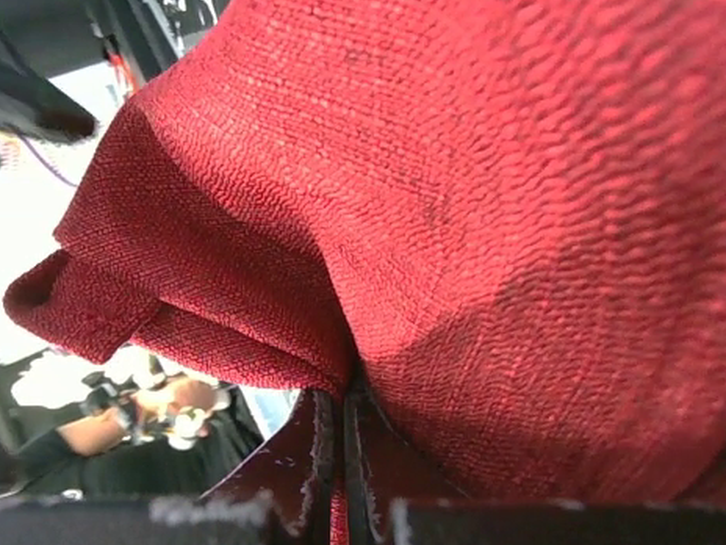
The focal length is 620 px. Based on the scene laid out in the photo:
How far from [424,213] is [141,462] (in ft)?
3.386

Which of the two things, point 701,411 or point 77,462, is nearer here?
point 701,411

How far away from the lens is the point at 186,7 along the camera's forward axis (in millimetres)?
207

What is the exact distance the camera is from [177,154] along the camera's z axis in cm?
11.6

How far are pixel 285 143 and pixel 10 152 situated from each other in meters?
0.722

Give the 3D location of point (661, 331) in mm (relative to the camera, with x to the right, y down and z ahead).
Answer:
(32, 6, 65)

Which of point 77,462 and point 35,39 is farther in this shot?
point 77,462

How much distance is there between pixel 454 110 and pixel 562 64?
1.6 cm

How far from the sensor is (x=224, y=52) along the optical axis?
0.095m

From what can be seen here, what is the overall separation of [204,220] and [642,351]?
0.086 m

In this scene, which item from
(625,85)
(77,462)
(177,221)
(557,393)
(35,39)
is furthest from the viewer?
(77,462)

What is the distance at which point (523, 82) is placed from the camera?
6.5cm

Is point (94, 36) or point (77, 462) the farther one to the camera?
point (77, 462)

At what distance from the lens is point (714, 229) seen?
0.058 meters

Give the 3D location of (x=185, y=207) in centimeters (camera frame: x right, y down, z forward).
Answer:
(-3.6, -1.3, 12.3)

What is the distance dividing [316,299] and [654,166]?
80 millimetres

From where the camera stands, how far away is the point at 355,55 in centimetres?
8.0

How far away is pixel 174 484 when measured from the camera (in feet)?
3.288

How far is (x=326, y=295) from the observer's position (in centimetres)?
12.8

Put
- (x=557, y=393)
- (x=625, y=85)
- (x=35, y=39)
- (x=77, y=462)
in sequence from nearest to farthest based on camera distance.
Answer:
(x=625, y=85)
(x=557, y=393)
(x=35, y=39)
(x=77, y=462)

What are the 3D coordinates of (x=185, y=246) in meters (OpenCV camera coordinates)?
(-0.036, -0.005, 0.124)

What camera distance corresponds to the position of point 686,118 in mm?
55

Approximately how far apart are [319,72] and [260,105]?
14mm
